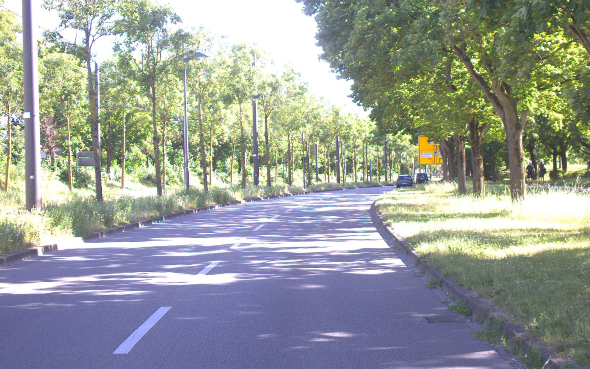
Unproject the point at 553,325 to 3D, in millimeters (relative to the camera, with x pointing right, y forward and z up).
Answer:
(2175, 8787, -1198)

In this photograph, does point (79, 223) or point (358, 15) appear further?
point (358, 15)

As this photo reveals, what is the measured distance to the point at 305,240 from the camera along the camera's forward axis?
22.8m

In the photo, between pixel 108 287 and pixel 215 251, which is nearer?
pixel 108 287

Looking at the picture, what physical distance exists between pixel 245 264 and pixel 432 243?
11.9ft

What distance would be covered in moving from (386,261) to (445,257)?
208 centimetres

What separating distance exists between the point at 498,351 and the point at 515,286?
2861 mm

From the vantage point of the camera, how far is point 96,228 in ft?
75.7

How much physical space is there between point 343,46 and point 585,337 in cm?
2212

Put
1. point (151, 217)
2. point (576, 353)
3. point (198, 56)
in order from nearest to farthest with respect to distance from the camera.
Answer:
point (576, 353), point (151, 217), point (198, 56)

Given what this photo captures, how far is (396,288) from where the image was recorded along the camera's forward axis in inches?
535

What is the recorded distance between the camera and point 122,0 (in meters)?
27.5

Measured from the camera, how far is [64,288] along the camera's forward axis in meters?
13.6

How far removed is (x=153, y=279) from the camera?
1481cm

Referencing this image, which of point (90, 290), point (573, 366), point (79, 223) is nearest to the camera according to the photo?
point (573, 366)

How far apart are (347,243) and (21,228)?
695 cm

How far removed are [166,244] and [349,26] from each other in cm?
1140

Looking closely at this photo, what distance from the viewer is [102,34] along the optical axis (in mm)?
29284

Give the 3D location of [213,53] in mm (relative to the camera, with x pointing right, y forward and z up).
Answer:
(-3214, 42300, 5069)

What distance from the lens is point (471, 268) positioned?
45.7ft

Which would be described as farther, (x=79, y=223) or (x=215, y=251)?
(x=79, y=223)

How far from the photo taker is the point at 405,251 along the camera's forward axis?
19.9 meters

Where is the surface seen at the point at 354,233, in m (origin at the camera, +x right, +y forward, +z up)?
(1.48, 25.45, -1.26)
